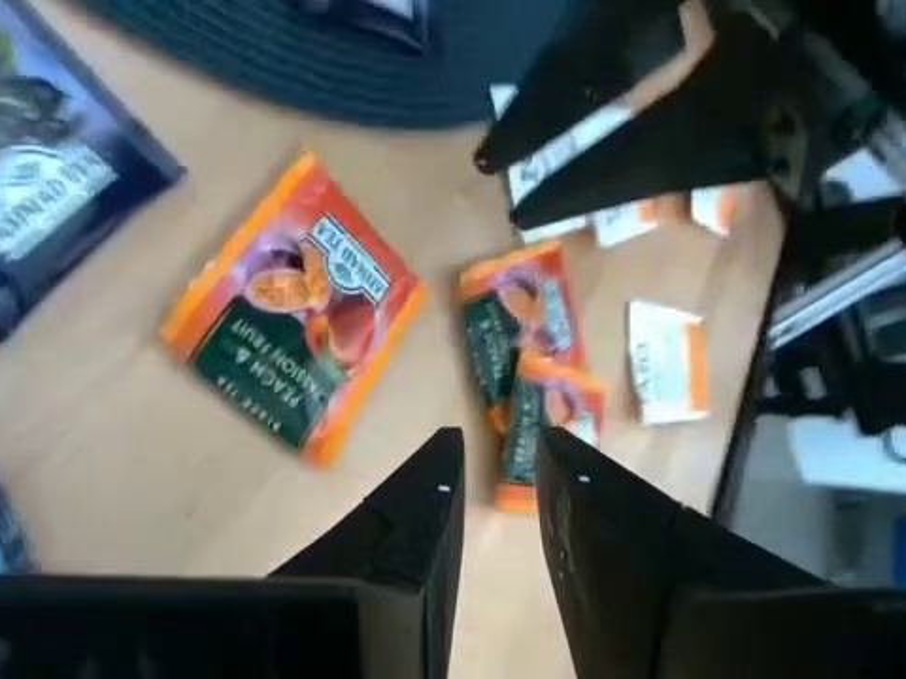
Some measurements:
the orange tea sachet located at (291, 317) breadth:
6.4 cm
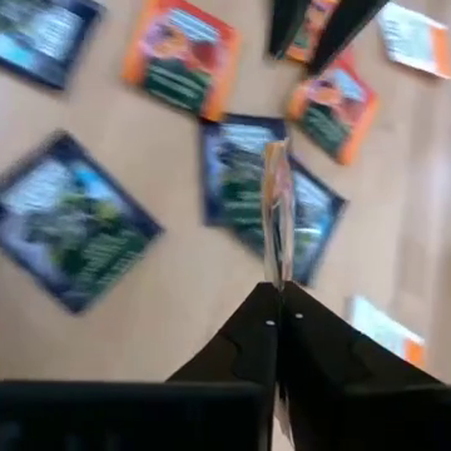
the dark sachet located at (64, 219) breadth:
7.5 cm
